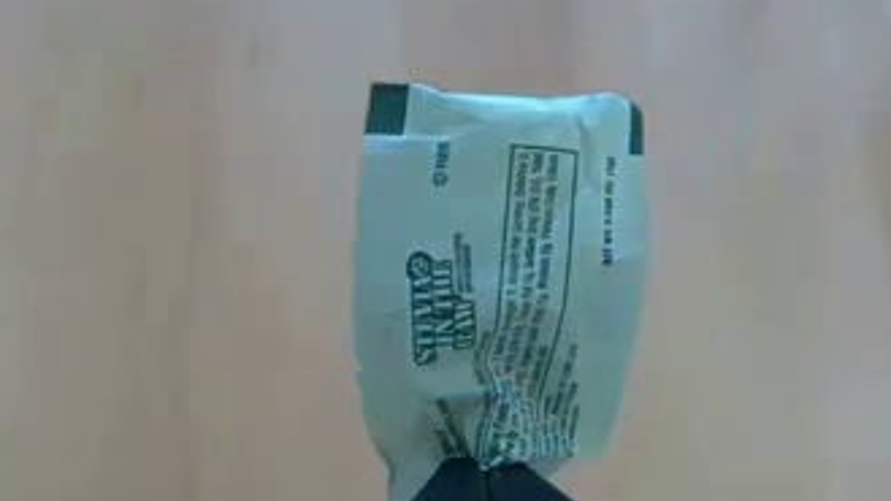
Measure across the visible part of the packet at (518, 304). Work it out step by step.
Physical size ≈ 3.4 cm
Endpoints: (356, 300), (641, 308)
Size in pixels = √((641 - 356)² + (308 - 300)²) = 285 px
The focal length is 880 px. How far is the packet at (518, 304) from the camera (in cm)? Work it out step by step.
Distance from the camera = focal length · physical size / size in pixels = 880 · 3.4 / 285 = 10.5 cm
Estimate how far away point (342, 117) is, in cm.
19.8
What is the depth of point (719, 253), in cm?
21.8
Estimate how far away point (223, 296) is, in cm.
17.8
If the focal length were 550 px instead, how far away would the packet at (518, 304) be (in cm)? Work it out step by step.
Distance from the camera = focal length · physical size / size in pixels = 550 · 3.4 / 285 = 6.6 cm
